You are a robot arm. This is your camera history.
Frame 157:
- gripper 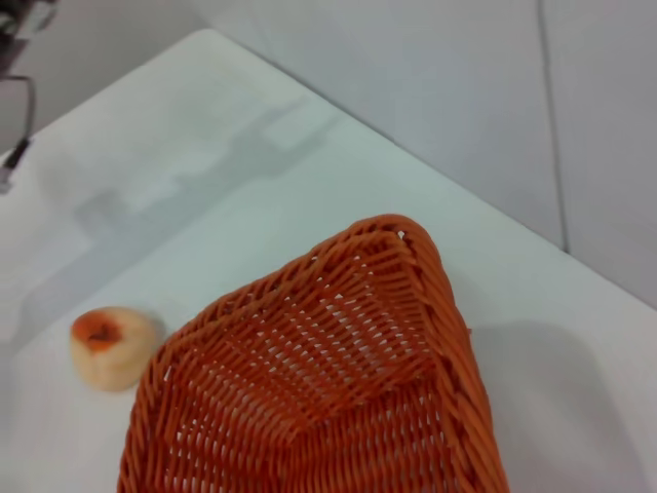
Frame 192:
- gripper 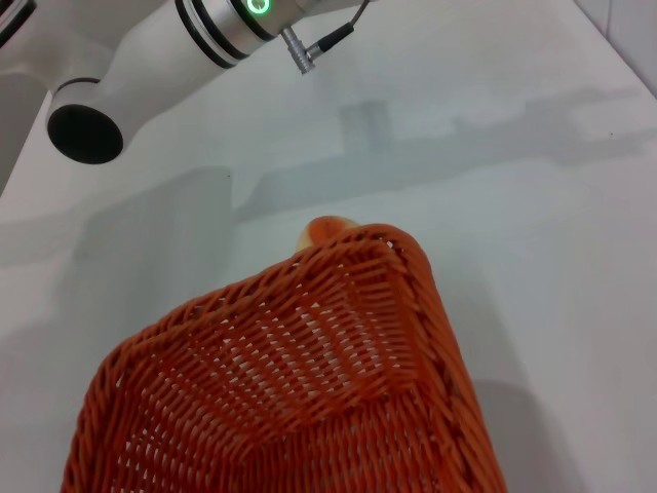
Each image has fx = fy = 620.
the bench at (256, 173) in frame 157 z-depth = 56 cm.
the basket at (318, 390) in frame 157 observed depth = 38 cm.
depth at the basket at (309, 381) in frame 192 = 36 cm.
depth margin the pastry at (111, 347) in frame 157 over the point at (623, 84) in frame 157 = 17 cm.
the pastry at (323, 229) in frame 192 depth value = 43 cm.
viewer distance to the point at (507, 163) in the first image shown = 39 cm.
